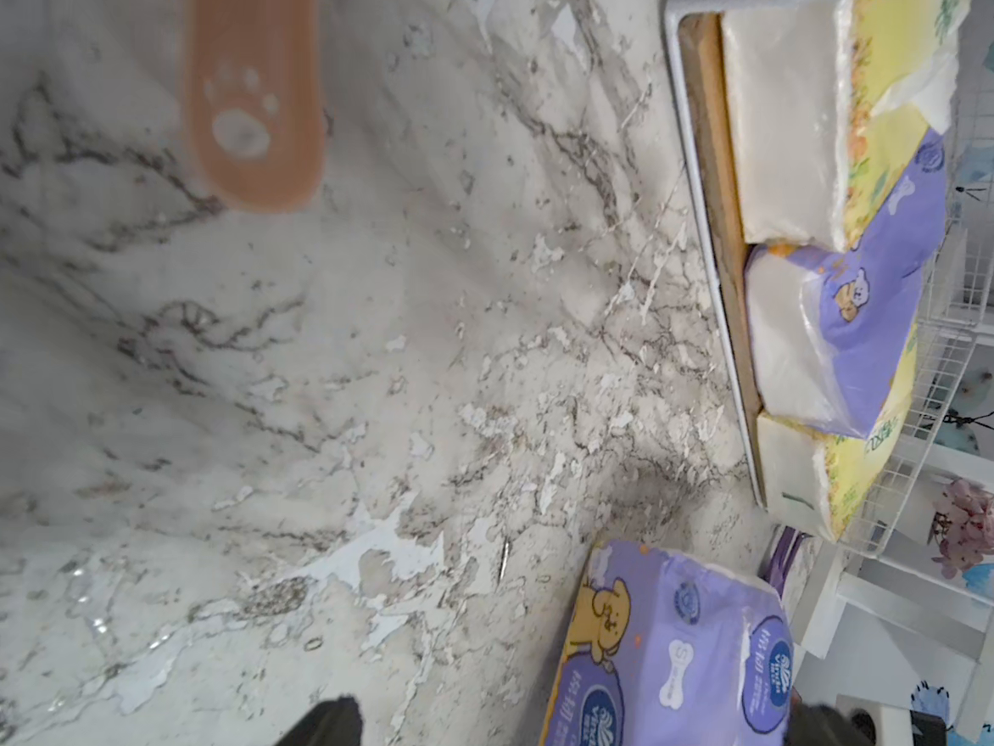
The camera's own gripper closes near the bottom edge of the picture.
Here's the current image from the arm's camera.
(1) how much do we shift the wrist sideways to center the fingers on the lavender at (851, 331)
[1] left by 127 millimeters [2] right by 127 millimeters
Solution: 2
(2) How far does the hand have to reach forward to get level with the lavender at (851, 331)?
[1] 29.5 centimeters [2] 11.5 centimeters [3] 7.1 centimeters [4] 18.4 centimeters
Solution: 4
